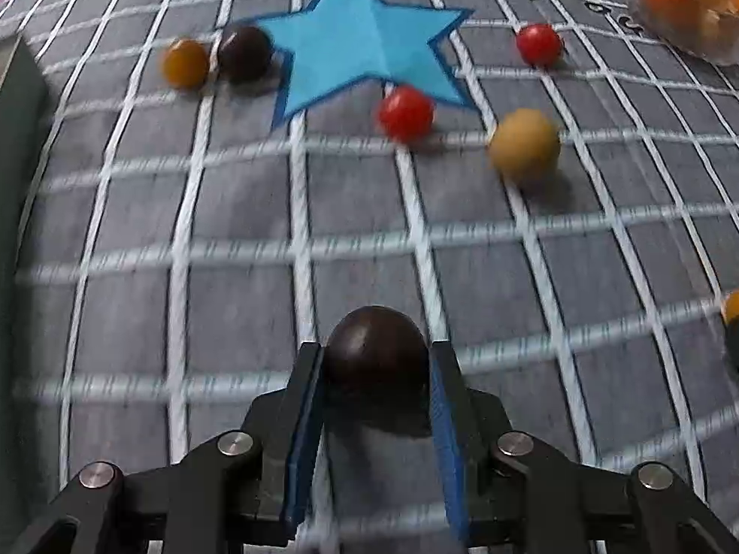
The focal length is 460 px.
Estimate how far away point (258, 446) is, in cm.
7.8
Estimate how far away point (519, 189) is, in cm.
16.7
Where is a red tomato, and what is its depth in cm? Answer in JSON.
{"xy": [407, 114], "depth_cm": 16.7}
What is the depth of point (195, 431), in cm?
11.5
